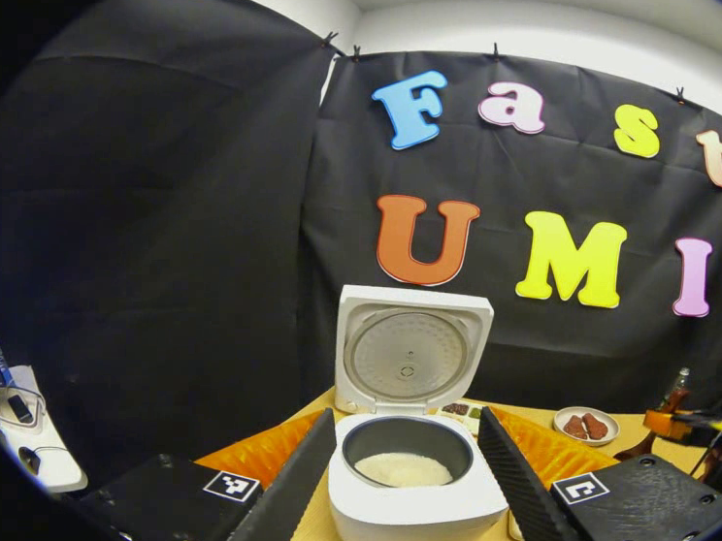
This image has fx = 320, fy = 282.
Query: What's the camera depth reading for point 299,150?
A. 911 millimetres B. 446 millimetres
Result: A
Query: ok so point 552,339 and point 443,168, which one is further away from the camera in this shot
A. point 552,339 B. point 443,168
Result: B
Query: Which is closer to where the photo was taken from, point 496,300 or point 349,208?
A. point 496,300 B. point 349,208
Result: A
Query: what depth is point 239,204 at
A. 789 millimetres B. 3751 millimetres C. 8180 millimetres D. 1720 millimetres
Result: A
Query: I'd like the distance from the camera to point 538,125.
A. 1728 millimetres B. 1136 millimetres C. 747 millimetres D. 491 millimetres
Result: C
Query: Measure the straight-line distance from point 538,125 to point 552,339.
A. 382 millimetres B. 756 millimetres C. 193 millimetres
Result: B
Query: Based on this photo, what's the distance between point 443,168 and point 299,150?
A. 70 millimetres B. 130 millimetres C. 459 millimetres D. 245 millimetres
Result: C
